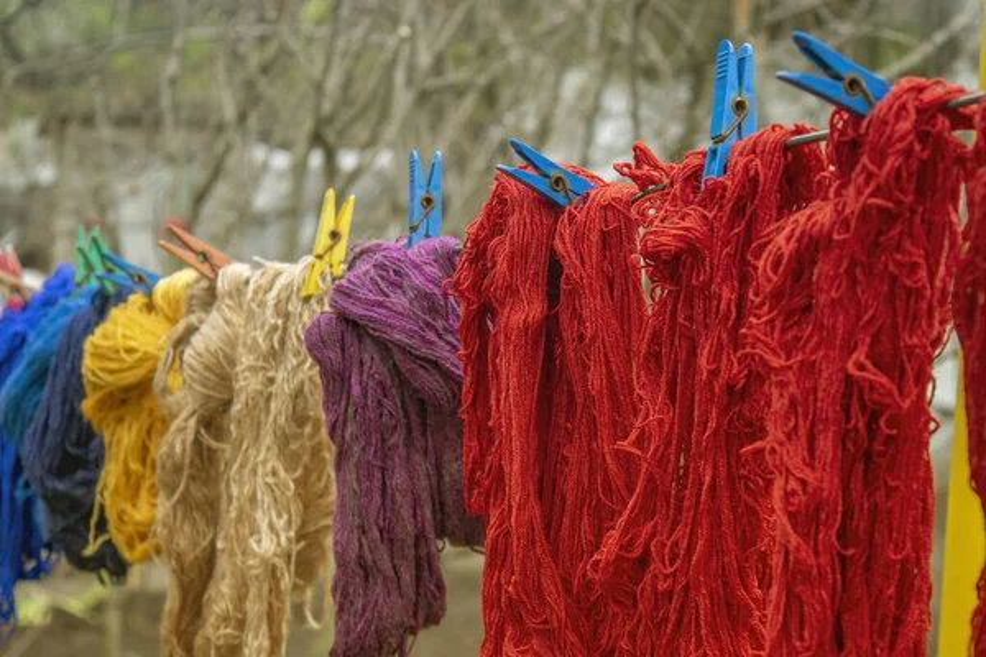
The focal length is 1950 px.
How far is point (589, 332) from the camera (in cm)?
118.4
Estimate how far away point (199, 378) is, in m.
1.45
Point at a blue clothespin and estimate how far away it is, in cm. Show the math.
Pixel: (730, 105)
Opposite edges: (718, 176), (745, 43)
Span in pixels = √((745 - 718)² + (176 - 43)²) = 136 px
Real span ≈ 7.9 cm
Depth = focal length · real span / span in pixels = 1950 · 7.9 / 136 = 113.3 cm
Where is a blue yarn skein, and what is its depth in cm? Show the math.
Pixel: (71, 450)
Opposite edges: (68, 322), (78, 569)
Span in pixels = √((78 - 68)² + (569 - 322)²) = 247 px
Real span ≈ 19.8 cm
Depth = focal length · real span / span in pixels = 1950 · 19.8 / 247 = 156.3 cm
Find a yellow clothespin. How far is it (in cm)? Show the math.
Pixel: (329, 242)
Opposite edges: (313, 296), (350, 196)
Span in pixels = √((350 - 313)² + (296 - 196)²) = 107 px
Real span ≈ 7.7 cm
Depth = focal length · real span / span in pixels = 1950 · 7.7 / 107 = 140.3 cm
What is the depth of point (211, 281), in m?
1.49
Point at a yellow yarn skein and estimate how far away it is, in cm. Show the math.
Pixel: (132, 408)
Opposite edges: (119, 549), (142, 296)
Span in pixels = √((142 - 119)² + (549 - 296)²) = 254 px
Real span ≈ 19.9 cm
Depth = focal length · real span / span in pixels = 1950 · 19.9 / 254 = 152.8 cm
